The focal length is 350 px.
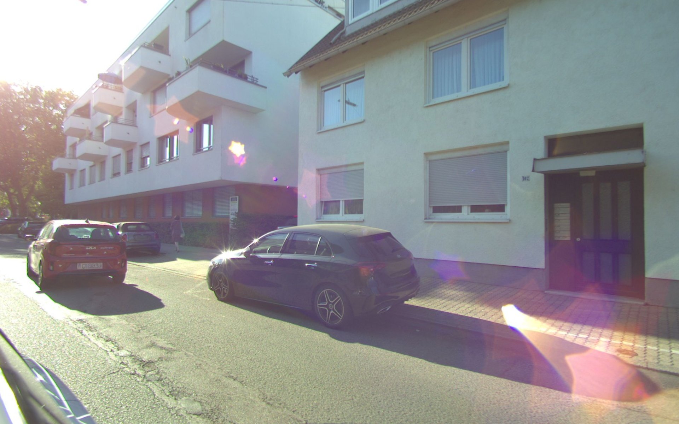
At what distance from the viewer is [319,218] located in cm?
1119

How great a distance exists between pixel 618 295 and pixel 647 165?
2382mm

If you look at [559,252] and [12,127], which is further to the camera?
[12,127]

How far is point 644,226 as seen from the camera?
6.01 m

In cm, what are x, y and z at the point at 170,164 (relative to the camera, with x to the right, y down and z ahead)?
(-909, -250, 1954)

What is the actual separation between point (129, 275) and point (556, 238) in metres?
8.92

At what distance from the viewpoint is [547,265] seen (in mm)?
6717

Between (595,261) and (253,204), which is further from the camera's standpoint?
(253,204)

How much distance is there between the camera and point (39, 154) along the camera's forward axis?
164 feet

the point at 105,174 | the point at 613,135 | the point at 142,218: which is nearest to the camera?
the point at 613,135

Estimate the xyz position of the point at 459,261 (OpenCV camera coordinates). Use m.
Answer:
(2.81, 1.12, 7.90)

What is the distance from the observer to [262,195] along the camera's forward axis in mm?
17525

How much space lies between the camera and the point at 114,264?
7541 mm

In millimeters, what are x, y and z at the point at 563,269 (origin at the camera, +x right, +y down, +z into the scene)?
(4429, 1108, 6821)

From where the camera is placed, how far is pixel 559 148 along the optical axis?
6.89 m

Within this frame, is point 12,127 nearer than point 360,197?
No

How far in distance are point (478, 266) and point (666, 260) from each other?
2990 mm

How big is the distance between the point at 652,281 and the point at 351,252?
515 centimetres

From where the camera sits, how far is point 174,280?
10.7m

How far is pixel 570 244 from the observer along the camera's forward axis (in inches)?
267

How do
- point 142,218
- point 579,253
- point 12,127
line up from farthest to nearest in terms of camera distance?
point 12,127 > point 142,218 > point 579,253

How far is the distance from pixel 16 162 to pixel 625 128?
62299 millimetres

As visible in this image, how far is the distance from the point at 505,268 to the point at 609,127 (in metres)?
3.06
